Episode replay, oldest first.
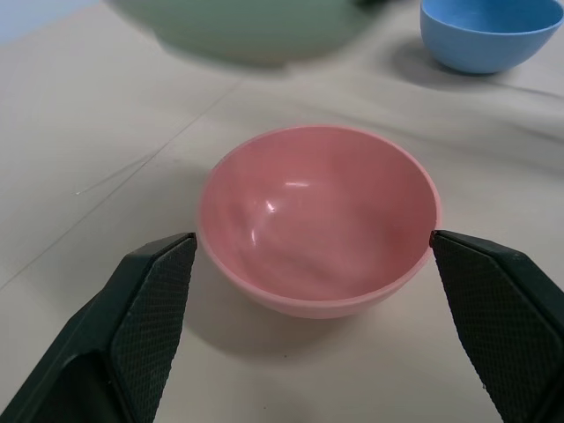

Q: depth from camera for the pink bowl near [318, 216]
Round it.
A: ~0.24 m
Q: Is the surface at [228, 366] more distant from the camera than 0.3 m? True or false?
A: False
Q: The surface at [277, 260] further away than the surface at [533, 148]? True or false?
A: False
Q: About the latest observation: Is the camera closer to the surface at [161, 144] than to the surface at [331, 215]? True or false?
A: False
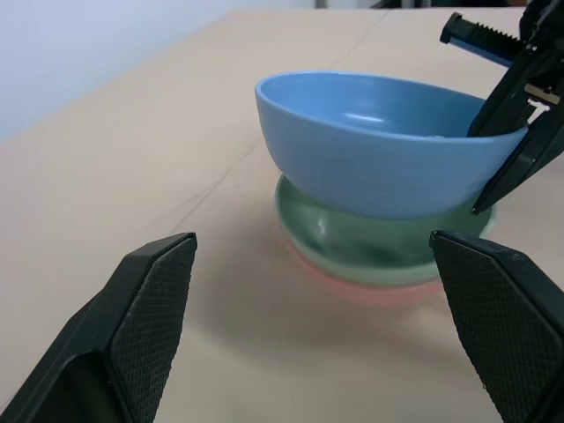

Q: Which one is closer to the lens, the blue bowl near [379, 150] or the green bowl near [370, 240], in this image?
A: The blue bowl
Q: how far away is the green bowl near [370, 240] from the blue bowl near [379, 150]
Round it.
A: ~0.11 m
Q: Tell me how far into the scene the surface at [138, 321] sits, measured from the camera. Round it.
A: ~0.06 m
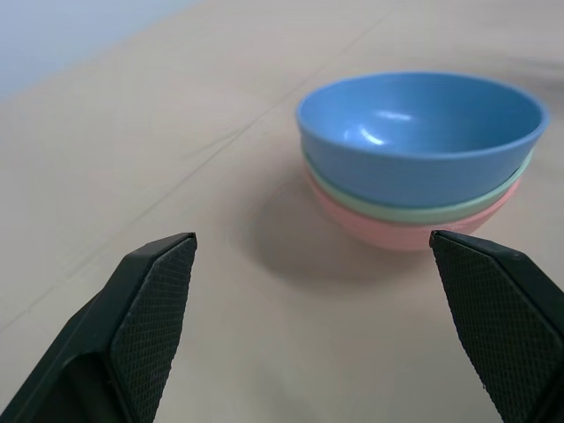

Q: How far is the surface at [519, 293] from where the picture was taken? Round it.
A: ~0.07 m
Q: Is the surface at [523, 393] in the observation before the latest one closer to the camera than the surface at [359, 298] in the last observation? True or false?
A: True
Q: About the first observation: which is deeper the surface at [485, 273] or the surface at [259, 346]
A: The surface at [259, 346]
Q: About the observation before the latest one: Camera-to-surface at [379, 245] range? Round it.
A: ~0.24 m
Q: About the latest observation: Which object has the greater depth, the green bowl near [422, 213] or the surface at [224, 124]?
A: The surface at [224, 124]
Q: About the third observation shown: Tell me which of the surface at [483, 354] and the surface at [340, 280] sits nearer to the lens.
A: The surface at [483, 354]
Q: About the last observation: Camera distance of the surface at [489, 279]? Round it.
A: ~0.07 m
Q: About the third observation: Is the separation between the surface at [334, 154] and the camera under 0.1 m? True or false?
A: False
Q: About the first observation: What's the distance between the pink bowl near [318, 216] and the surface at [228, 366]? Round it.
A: ~0.11 m
